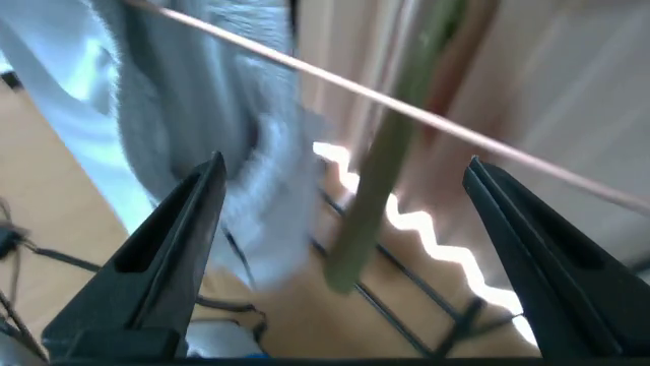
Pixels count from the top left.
Along the depth axis, point (372, 349) lies beyond point (532, 131) by 328mm.
Out of point (27, 298) and point (562, 140), the one further from the camera is point (27, 298).
The z-distance from the camera to point (88, 237) is 1137mm.
Point (30, 218) and point (532, 131) sit about 1561mm from each other.
Point (583, 31) has a depth from the camera of 513mm.
From the viewpoint of this photo, point (30, 218) is 1165mm away.
The distance separating point (27, 298) and point (583, 31) is roughly 1540mm.
